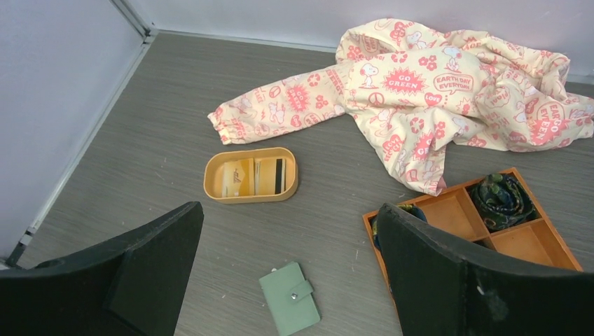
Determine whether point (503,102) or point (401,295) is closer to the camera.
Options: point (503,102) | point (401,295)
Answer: point (401,295)
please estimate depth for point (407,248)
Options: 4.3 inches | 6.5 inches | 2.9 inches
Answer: 4.3 inches
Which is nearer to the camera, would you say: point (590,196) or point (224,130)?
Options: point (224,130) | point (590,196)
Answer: point (590,196)
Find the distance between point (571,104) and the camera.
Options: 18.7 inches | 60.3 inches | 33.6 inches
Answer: 18.7 inches
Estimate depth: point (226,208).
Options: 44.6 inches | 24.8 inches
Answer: 24.8 inches
